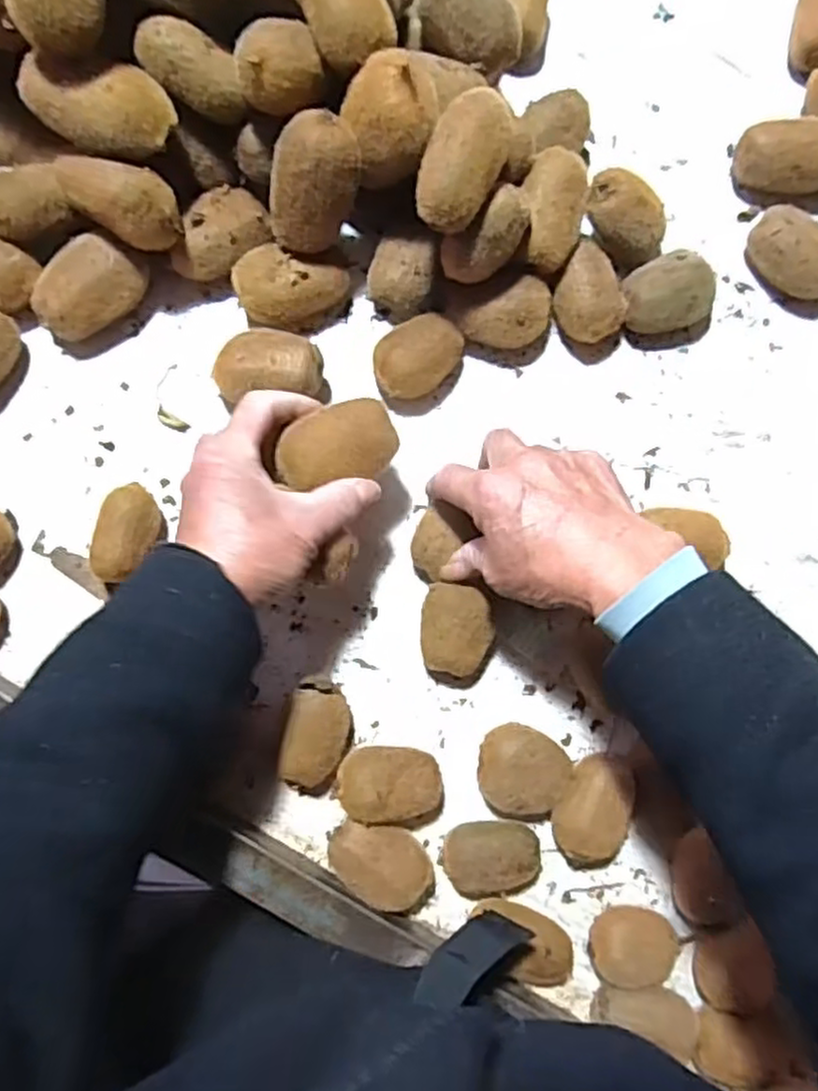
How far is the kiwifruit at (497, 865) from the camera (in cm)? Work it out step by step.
Endpoints: (441, 861), (541, 861)
Real size ≈ 6.6 cm
Size in the image = 541 − 441 = 100 px
Focal length ≈ 720 px
Depth = focal length × real size ÷ size in the image = 720 × 6.6 ÷ 100 = 47.5 cm
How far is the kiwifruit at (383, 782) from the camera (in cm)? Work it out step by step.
Endpoints: (335, 786), (443, 787)
Real size ≈ 6.9 cm
Size in the image = √((443 − 335)² + (787 − 786)²) = 108 px
Depth = focal length × real size ÷ size in the image = 720 × 6.9 ÷ 108 = 46.0 cm
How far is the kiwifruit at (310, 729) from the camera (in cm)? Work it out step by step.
Endpoints: (327, 678), (301, 792)
Real size ≈ 7.5 cm
Size in the image = √((327 − 301)² + (792 − 678)²) = 117 px
Depth = focal length × real size ÷ size in the image = 720 × 7.5 ÷ 117 = 46.2 cm
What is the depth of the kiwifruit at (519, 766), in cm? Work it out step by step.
Endpoints: (524, 725), (524, 821)
Real size ≈ 6.4 cm
Size in the image = 821 − 725 = 96 px
Depth = focal length × real size ÷ size in the image = 720 × 6.4 ÷ 96 = 48.0 cm
